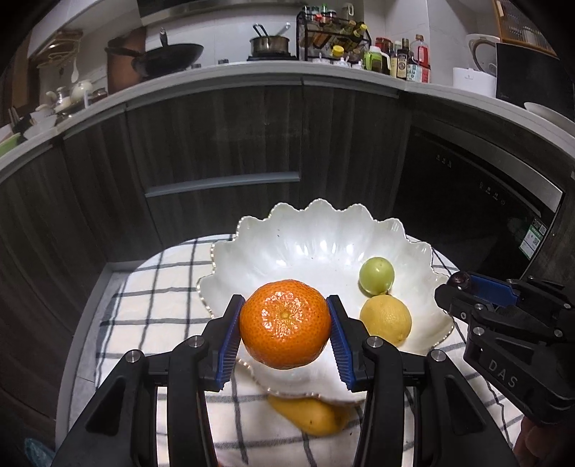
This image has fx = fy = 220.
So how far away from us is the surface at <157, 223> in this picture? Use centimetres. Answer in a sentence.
Looking through the camera, the surface at <157, 223> is about 79.9cm away.
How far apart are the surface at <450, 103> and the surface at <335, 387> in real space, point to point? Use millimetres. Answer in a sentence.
Measured point to point, the surface at <450, 103> and the surface at <335, 387> are 734mm apart.
